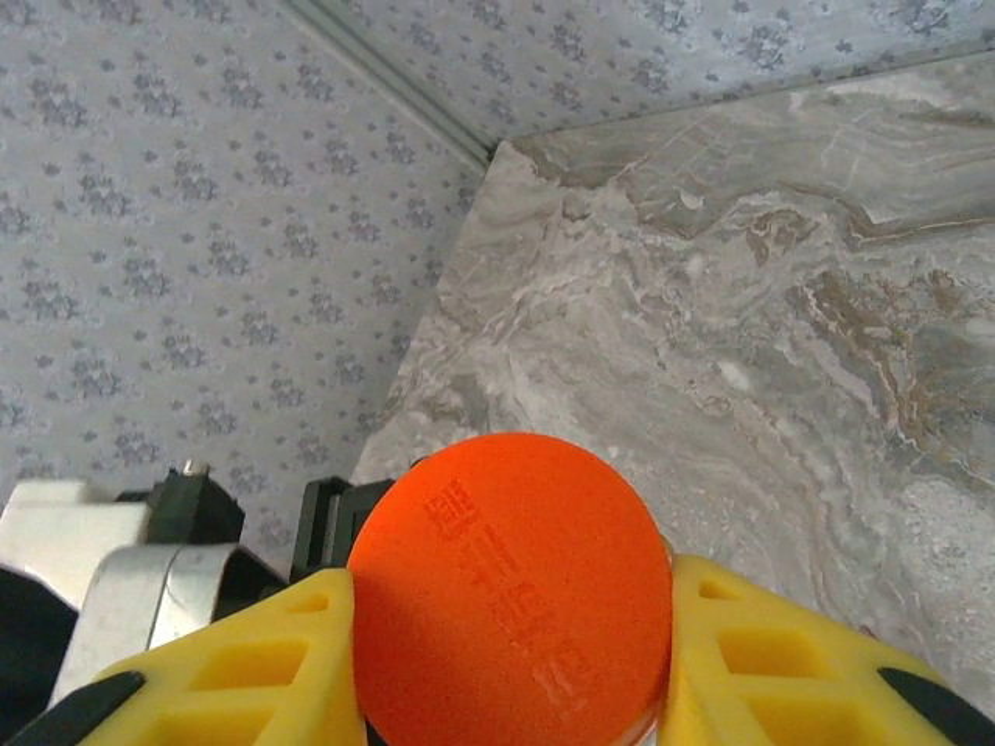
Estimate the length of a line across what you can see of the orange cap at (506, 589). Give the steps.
True size ≈ 4.1 cm
Edges: (356, 589), (670, 589)
Size in pixels = 670 − 356 = 314 px
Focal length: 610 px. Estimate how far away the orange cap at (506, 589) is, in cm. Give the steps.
Distance from the camera = focal length × true size / size in pixels = 610 × 4.1 / 314 = 8.0 cm
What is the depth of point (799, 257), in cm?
45.0
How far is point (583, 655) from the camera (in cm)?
7.3
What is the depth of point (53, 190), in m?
0.578
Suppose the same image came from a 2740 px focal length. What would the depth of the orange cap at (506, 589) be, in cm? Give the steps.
Distance from the camera = focal length × true size / size in pixels = 2740 × 4.1 / 314 = 35.8 cm
